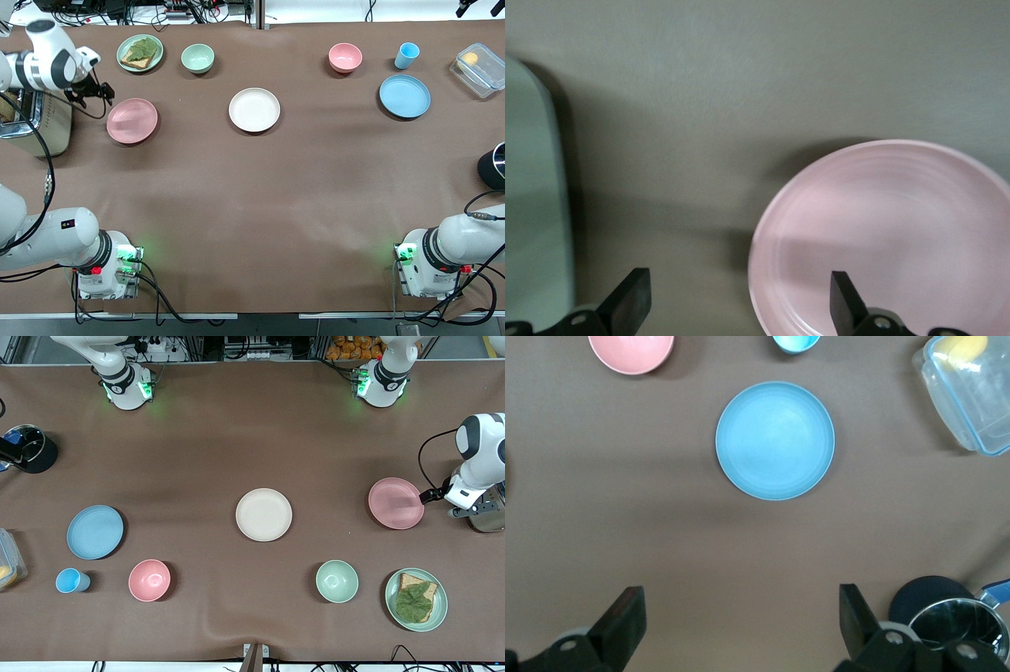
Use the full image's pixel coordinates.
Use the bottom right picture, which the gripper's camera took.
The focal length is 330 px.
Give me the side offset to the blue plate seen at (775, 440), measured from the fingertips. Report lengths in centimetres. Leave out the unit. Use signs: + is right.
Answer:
+3.2
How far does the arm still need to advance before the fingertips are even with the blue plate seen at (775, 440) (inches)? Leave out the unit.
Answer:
16.5
